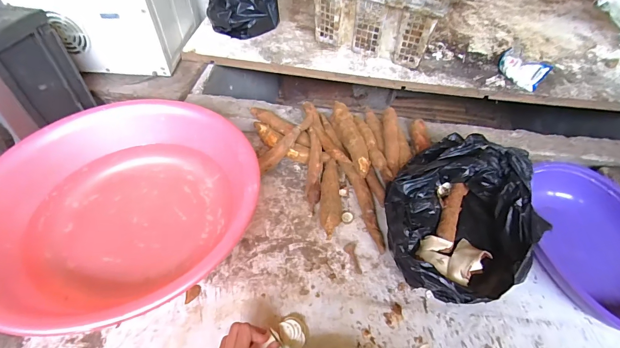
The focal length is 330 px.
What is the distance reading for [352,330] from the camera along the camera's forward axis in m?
0.48

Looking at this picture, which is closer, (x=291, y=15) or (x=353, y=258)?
(x=353, y=258)

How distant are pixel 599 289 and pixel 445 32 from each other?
2.574ft

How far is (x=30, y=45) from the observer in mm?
602

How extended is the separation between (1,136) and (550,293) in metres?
0.97

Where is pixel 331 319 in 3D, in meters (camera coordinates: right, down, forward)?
(0.033, 0.219, 0.495)

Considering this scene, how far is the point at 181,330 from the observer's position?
480 mm

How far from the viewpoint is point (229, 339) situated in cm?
42.5

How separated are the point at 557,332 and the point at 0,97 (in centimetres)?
97.3

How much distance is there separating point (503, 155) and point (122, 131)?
698mm

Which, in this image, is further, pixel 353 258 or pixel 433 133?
pixel 433 133

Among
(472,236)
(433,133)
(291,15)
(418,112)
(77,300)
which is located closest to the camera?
(77,300)

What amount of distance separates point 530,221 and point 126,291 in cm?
63.5

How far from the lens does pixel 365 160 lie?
0.62m

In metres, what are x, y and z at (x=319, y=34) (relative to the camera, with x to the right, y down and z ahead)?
(0.028, -0.386, 0.912)

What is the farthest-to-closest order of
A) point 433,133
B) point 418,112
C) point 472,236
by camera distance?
point 418,112, point 433,133, point 472,236

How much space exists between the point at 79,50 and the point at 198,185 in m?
0.48

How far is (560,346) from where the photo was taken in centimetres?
47.8

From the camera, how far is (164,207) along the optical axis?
0.60 meters

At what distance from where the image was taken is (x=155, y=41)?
2.492ft

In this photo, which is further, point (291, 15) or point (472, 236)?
point (291, 15)

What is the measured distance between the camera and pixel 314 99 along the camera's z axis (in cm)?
160.3

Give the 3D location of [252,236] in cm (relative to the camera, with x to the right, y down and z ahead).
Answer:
(-10.2, 11.0, 58.7)
